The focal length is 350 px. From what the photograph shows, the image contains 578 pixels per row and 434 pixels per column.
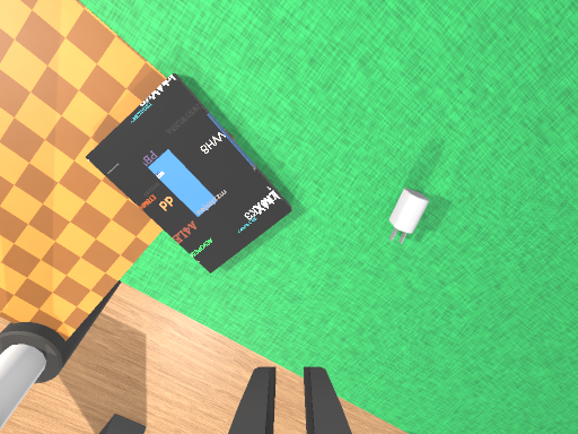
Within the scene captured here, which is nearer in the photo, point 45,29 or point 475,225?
point 45,29

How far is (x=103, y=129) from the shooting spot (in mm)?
367

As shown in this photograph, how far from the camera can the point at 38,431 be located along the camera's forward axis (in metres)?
1.551

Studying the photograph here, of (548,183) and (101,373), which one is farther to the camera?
(101,373)

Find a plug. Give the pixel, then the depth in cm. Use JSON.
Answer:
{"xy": [408, 213], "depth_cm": 39.1}

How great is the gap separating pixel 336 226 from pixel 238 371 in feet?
4.165

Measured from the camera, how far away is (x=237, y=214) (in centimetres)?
39.7

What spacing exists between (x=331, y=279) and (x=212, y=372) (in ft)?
4.048

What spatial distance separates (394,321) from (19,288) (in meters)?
0.492

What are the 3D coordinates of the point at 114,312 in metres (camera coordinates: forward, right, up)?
(1.333, -0.669, -0.366)

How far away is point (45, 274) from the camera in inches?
16.88

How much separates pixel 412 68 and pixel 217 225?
271 mm

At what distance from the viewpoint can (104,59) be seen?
342mm

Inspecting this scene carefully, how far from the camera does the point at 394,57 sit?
358mm

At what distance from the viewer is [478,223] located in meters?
0.438

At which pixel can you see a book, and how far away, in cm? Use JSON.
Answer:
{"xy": [190, 175], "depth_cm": 37.7}

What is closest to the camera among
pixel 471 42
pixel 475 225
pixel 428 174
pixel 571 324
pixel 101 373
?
pixel 471 42

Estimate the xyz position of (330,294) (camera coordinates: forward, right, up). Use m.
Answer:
(0.467, 0.055, -0.104)

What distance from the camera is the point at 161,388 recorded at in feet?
4.911
